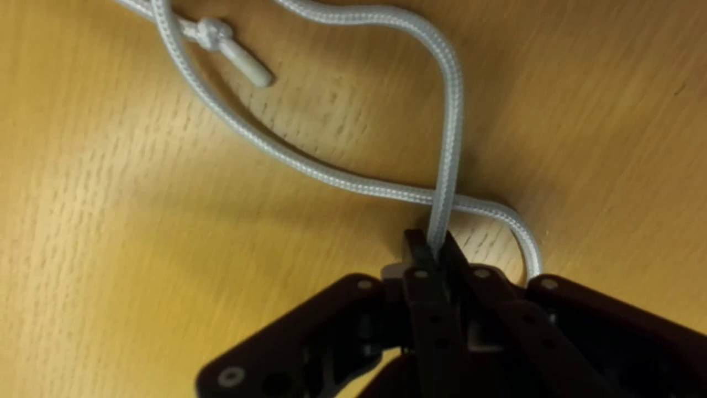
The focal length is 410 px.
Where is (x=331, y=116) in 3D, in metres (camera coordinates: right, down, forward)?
(-0.010, -0.033, 0.159)

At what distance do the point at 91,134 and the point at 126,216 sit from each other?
0.04 m

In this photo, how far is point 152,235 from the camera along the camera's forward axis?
17.7cm

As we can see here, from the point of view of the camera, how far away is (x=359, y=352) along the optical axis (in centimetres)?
12.3

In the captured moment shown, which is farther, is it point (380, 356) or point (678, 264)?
point (678, 264)

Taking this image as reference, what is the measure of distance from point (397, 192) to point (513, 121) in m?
0.05

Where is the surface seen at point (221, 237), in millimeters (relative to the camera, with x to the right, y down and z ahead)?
(-58, 16, 177)

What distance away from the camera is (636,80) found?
0.495 ft

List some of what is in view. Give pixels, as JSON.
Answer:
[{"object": "white rope", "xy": [452, 105]}]

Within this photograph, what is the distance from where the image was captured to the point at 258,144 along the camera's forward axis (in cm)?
15.6

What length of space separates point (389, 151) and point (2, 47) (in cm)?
15.2

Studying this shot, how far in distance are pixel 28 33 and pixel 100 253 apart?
9.1 centimetres

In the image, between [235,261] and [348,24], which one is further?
[235,261]

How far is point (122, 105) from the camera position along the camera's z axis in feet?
0.52

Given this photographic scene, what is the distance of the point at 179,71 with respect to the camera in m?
0.15

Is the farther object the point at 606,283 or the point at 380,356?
the point at 606,283

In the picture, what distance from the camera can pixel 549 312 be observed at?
0.12 metres

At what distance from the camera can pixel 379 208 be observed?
170 mm
